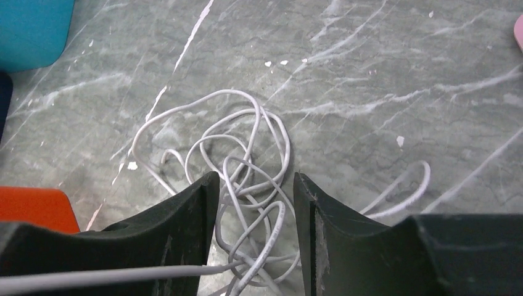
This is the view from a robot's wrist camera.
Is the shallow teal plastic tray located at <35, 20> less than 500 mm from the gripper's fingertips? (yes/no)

yes

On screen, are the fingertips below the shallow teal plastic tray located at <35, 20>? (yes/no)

yes

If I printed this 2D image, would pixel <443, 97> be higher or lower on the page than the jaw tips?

higher

